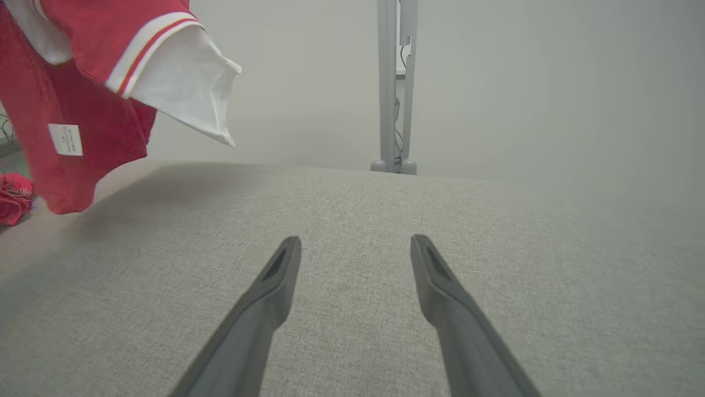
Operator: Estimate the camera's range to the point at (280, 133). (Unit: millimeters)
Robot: 716 millimeters
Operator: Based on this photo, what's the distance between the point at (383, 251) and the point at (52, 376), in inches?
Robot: 10.0 inches
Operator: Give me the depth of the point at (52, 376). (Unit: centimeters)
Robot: 17.1 centimeters
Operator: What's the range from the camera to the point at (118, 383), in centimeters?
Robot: 16.5 centimeters
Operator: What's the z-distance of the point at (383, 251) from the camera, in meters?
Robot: 0.241 meters
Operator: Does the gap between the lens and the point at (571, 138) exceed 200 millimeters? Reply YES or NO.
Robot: YES
